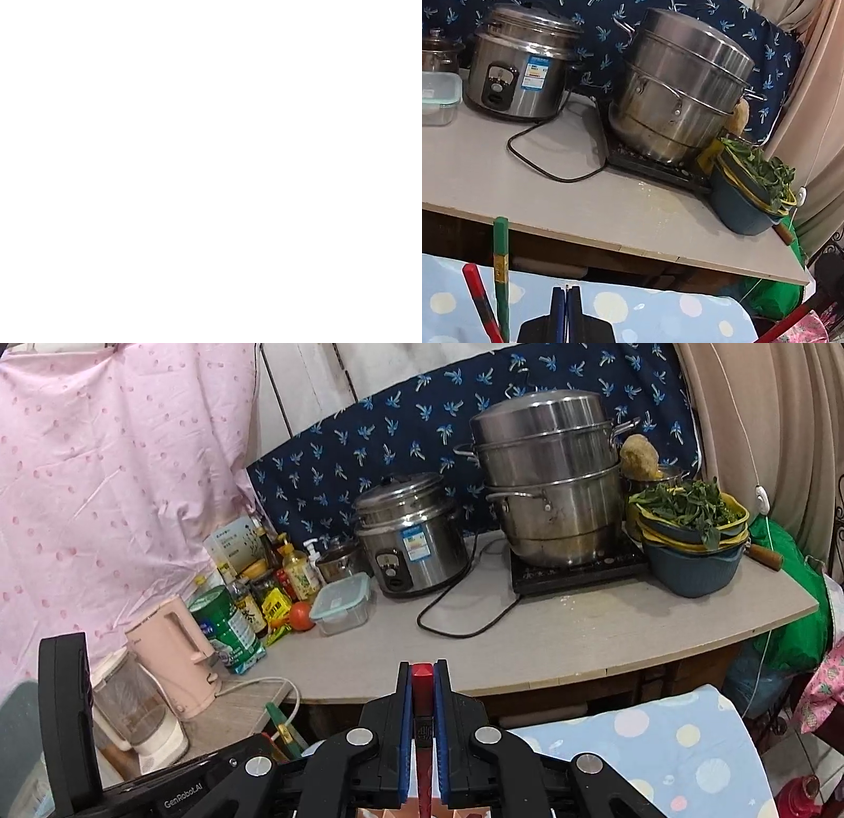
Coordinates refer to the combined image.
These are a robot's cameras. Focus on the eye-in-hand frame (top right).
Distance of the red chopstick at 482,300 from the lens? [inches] About 5.3in.
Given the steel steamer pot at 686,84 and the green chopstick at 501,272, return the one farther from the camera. My answer is the steel steamer pot.
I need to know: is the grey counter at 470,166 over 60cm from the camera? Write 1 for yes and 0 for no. 0
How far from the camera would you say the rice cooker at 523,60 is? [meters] The depth is 0.560m.
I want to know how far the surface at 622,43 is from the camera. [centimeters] Roughly 88.0cm from the viewpoint.
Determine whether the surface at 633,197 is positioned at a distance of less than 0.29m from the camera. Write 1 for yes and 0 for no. 0
